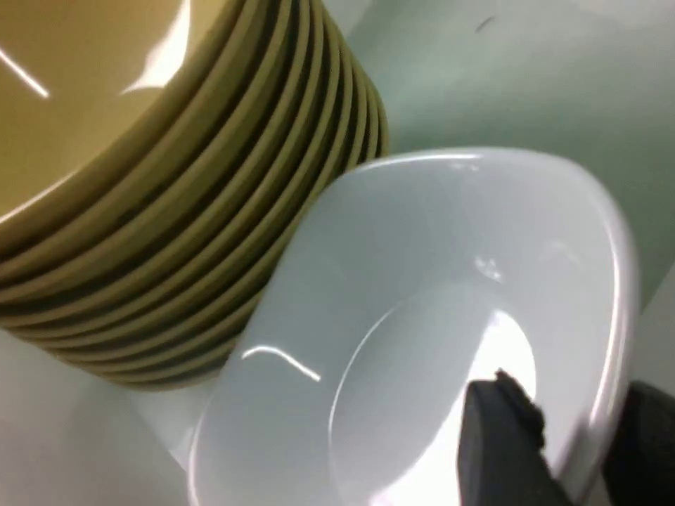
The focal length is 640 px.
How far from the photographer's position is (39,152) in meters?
0.345

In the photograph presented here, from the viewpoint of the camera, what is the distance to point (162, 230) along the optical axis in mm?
233

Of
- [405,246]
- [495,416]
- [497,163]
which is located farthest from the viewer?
[405,246]

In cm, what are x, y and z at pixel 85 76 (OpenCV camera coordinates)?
(-13.4, -9.4, 34.0)

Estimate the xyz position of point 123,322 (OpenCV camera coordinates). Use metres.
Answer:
(-0.087, 0.029, 0.258)

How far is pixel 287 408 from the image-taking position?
0.791 feet

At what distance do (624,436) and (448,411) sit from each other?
0.107 meters

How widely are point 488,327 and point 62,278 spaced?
14.8 cm

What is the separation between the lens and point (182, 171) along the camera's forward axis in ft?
0.734

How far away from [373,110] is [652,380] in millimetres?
182

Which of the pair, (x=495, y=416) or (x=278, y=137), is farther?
(x=278, y=137)

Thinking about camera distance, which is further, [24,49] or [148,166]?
[24,49]

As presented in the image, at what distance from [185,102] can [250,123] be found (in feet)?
0.097

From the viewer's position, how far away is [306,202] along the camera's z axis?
0.862ft

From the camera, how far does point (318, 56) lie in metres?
0.253

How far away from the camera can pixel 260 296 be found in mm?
273

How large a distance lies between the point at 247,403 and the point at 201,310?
0.047 meters

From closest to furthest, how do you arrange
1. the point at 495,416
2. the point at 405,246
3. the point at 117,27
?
the point at 495,416, the point at 405,246, the point at 117,27

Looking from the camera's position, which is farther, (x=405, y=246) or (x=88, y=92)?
(x=88, y=92)

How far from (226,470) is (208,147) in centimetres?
11.4

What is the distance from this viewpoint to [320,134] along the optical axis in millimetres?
259

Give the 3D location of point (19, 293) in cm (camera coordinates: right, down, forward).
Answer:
(-11.3, 1.4, 22.4)

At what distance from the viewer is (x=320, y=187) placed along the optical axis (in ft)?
0.866
